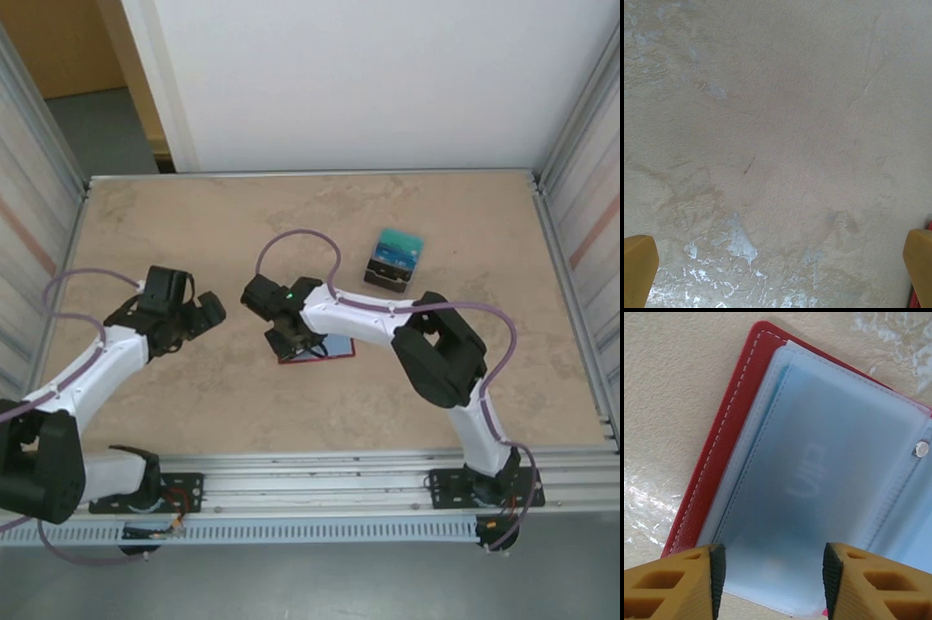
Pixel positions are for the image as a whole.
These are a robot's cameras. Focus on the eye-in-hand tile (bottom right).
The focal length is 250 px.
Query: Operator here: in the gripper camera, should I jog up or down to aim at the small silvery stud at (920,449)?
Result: Up.
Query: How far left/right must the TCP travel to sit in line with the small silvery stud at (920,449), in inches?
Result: 2.3 inches right.
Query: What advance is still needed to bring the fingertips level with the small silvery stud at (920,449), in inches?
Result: 1.1 inches.
